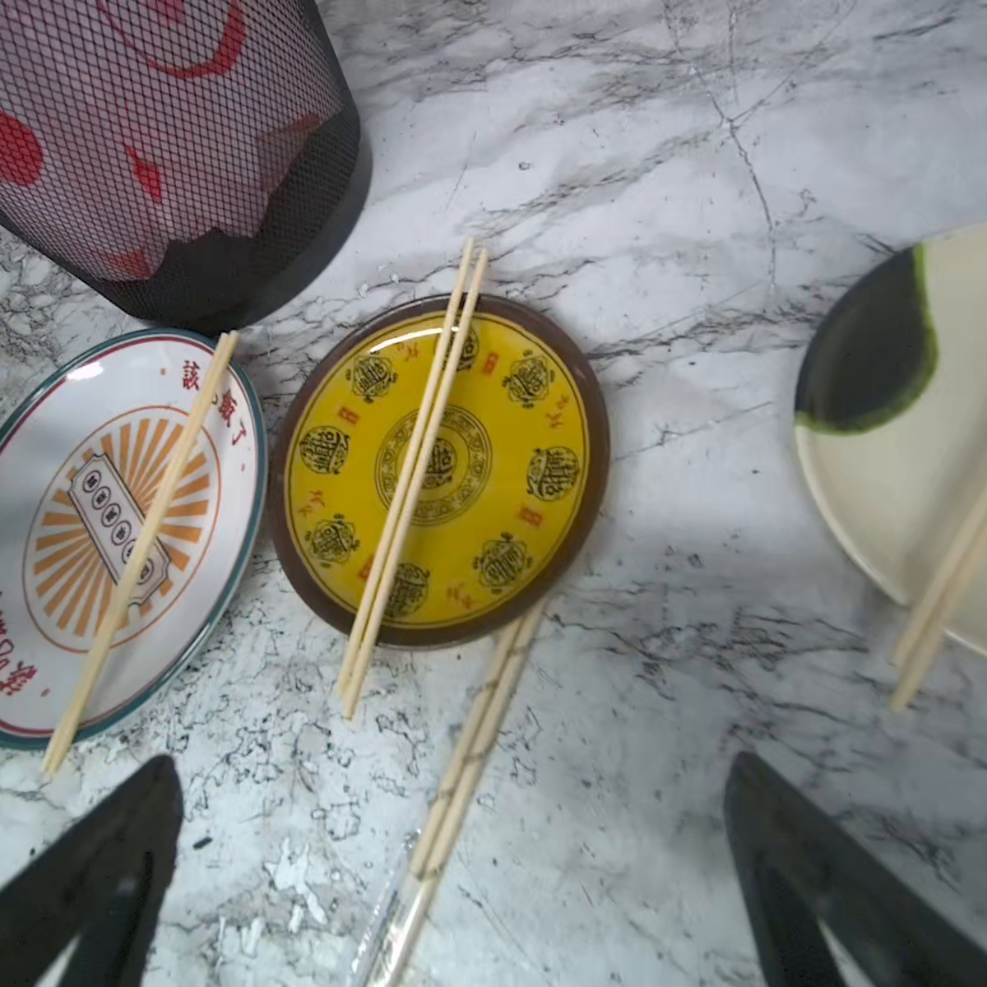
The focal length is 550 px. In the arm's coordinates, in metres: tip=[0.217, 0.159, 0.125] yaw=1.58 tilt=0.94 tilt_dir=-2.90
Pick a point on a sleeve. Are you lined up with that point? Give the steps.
Sleeve: pixel (392, 910)
Where the gripper would land if lowered straight down: (555, 778)
Gap right in the picture ~ -0.059 m
Gap up in the picture ~ -0.040 m
Picture right, in the arm's axes = (cos(yaw), sin(yaw)) = (cos(1.58), sin(1.58)) = (-0.009, 1.000)
Picture up, in the arm's axes = (-sin(yaw), cos(yaw)) = (-1.000, -0.009)
Move = gap right * picture right + gap up * picture up = -0.059 * (-0.009, 1.000) + (-0.040) * (-1.000, -0.009) = (0.041, -0.059) m
Goal = tip + move = (0.217, 0.159) + (0.041, -0.059) = (0.258, 0.100) m
Distance to move = sqrt(0.041**2 + (-0.059)**2) = 0.072 m
Lined up (within 0.02 m)? 0.072 >= 0.02, so no
